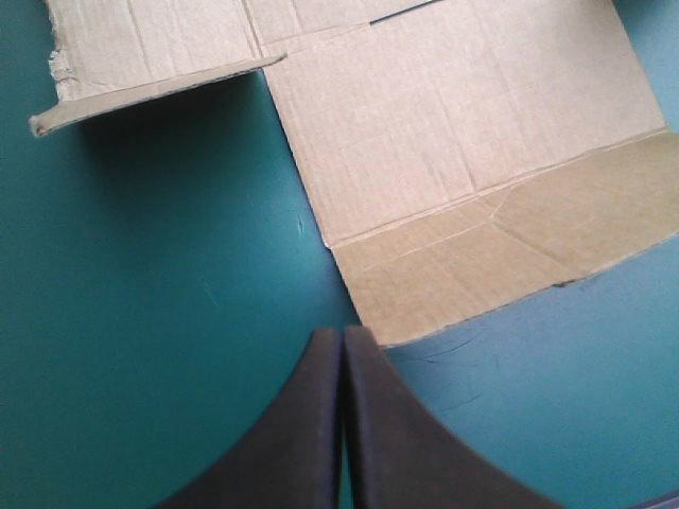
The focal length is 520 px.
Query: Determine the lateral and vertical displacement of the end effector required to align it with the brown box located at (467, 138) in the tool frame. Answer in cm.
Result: right by 6.2 centimeters, then up by 2.4 centimeters
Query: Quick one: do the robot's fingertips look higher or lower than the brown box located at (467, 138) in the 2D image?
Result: lower
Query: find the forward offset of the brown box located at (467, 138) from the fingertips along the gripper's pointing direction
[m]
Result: about 0.146 meters
